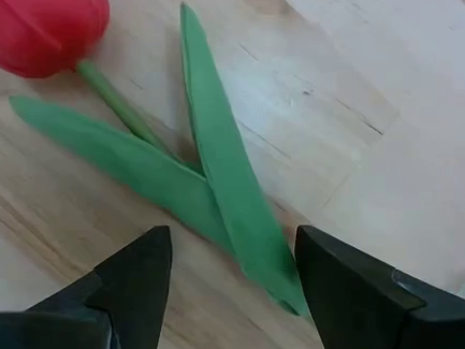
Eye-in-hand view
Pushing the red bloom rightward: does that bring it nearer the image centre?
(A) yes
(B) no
(A)
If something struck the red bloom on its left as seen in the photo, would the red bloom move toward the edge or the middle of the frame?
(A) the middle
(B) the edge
(A)
